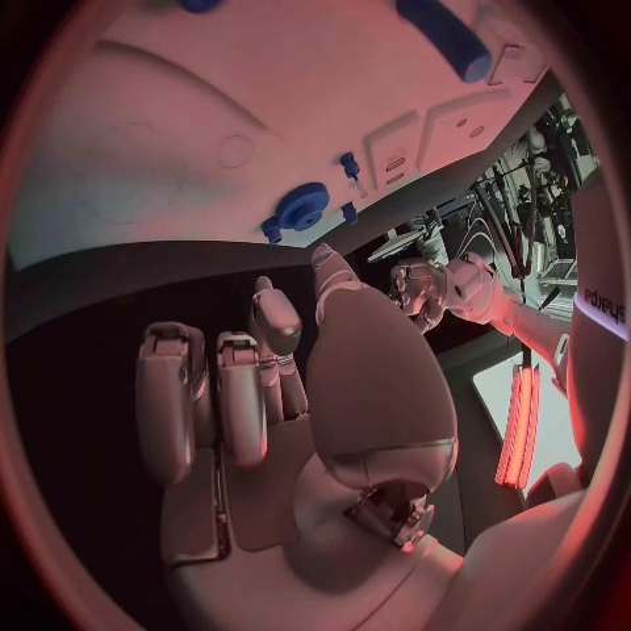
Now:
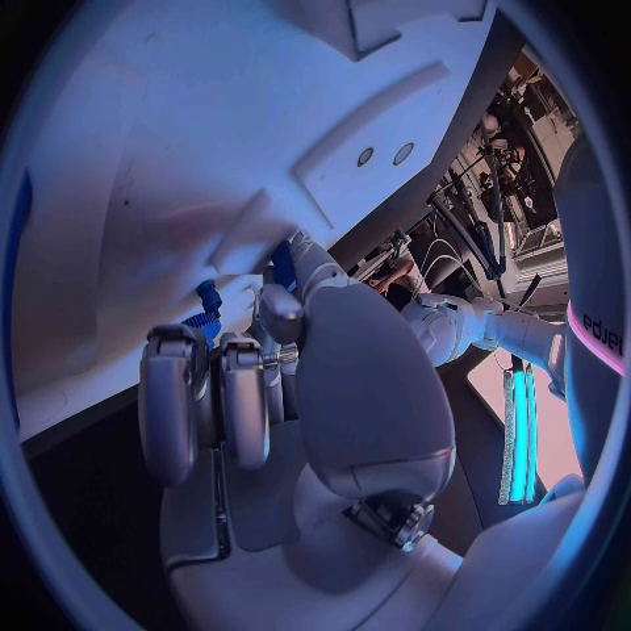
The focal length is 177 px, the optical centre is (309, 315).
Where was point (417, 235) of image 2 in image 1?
[449, 225]
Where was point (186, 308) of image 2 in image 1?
[324, 168]
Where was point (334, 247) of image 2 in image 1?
[403, 189]
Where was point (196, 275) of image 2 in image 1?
[353, 142]
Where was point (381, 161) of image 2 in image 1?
[463, 131]
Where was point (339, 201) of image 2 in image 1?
[434, 146]
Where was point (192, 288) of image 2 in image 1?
[343, 152]
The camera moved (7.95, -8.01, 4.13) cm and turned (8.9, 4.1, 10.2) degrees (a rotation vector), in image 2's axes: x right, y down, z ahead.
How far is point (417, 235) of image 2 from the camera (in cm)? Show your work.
Match in image 1: (449, 225)
Lens distortion: too large to triangulate
Depth ~ 122.0 cm
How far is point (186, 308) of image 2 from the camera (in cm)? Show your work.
Match in image 1: (324, 168)
Lens distortion: too large to triangulate
Depth ~ 11.5 cm
